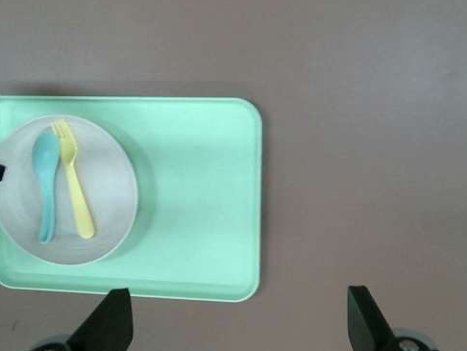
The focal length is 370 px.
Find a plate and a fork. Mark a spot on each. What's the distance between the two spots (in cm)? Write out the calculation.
Plate: at (105, 171), depth ≈ 48.5 cm
Fork: at (68, 150), depth ≈ 47.5 cm
Offset in the image plane ≈ 5.1 cm
Depth offset = 48.5 - 47.5 = 1.0 cm
Total distance = √(offset in the image plane² + depth offset²) = √(5.1² + 1.0²) = 5.2 cm
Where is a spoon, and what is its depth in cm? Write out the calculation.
Position in the image: (45, 152)
Edge pixels: (46, 131), (46, 242)
Size in pixels = 242 - 131 = 111 px
True size ≈ 14.9 cm
Distance = focal length · true size / size in pixels = 370 · 14.9 / 111 = 49.7 cm
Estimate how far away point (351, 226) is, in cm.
47.3
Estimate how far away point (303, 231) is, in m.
0.480
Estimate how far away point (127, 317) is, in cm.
14.5
